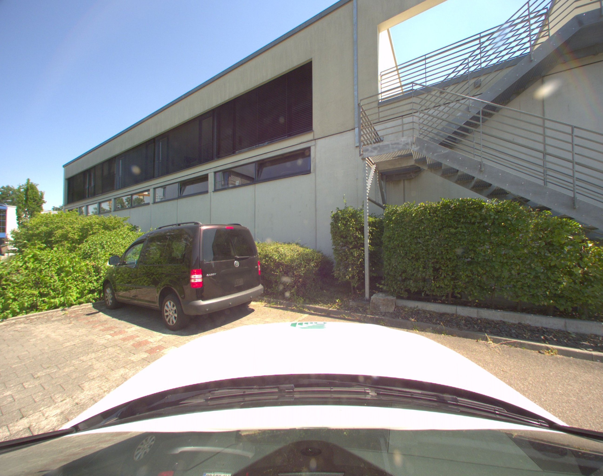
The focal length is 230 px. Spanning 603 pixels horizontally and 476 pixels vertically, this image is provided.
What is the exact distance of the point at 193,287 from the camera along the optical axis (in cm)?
366

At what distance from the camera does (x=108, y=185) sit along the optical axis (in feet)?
57.3

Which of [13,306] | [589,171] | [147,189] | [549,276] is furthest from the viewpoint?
[147,189]

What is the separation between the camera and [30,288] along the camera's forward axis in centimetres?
501

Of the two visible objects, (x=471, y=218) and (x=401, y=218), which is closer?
(x=471, y=218)

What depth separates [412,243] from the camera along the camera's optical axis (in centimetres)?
431

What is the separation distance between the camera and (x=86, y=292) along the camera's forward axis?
5777mm

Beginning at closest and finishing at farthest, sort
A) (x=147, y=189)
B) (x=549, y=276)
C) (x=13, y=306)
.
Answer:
(x=549, y=276)
(x=13, y=306)
(x=147, y=189)

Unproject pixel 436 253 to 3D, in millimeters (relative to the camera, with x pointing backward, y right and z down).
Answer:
(-4047, 2351, 299)

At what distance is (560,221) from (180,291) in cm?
627

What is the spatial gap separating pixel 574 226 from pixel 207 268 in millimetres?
5718

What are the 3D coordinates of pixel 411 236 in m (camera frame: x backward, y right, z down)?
(-4.26, 1.99, 0.00)

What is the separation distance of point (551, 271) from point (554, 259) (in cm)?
46

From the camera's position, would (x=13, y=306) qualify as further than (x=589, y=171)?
Yes

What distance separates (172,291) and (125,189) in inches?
624

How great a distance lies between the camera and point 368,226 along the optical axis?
551 cm

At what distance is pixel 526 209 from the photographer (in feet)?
12.9

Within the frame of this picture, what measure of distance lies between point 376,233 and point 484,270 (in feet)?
8.12

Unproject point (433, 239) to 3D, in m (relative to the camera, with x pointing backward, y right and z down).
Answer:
(-4.06, 2.31, 0.05)

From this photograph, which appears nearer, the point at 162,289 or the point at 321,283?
the point at 162,289

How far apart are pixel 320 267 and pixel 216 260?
293cm

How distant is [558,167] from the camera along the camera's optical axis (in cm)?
413

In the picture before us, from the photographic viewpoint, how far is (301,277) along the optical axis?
5.45m
